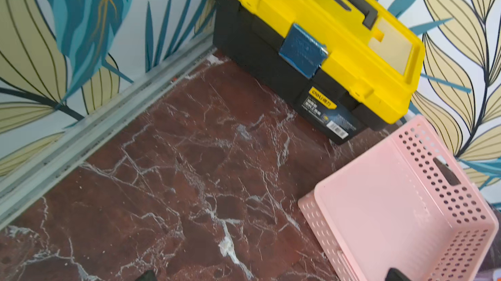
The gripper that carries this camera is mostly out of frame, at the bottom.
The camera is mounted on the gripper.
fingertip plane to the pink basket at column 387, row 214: 29.2 cm.
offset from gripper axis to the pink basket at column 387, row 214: 23.6 cm to the right, 22.8 cm down.
